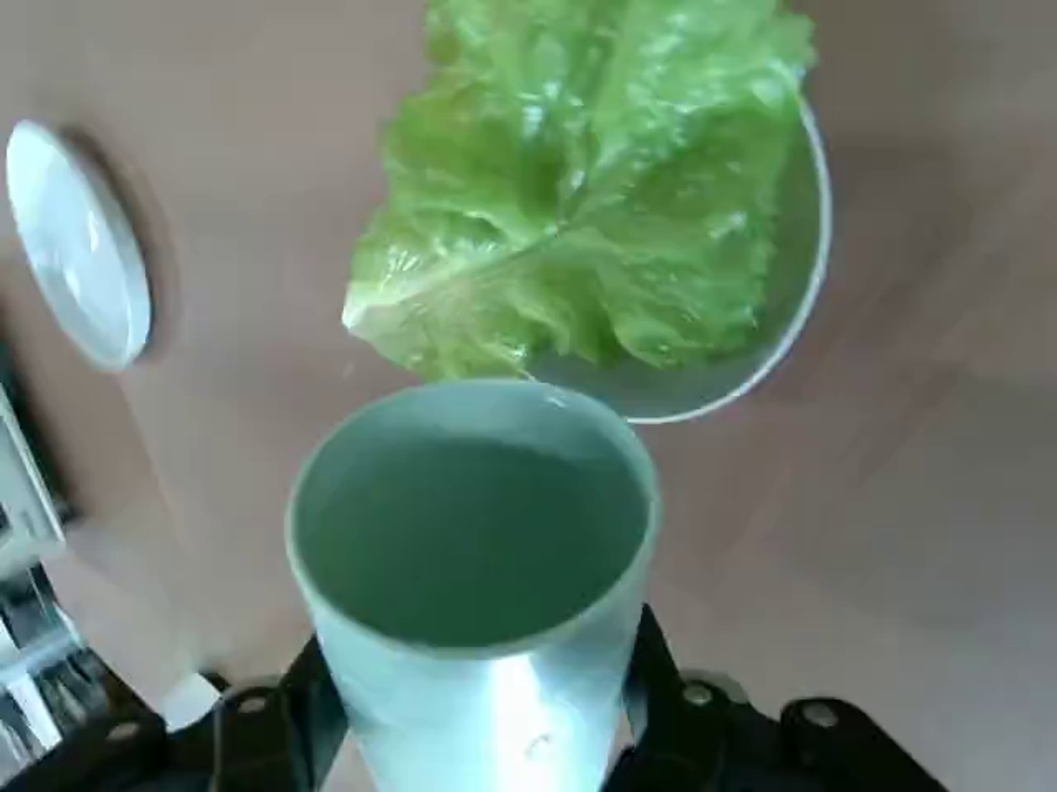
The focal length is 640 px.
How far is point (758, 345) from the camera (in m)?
0.17
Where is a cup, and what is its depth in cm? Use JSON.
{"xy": [471, 520], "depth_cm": 15.8}
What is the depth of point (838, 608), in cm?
23.3
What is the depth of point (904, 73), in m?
0.17
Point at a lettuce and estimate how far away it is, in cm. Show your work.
Position in the image: (585, 160)
Edges: (390, 189), (775, 189)
Size in the image = 775 − 390 = 385 px
Real size ≈ 10.4 cm
Depth = focal length × real size ÷ size in the image = 640 × 10.4 ÷ 385 = 17.3 cm
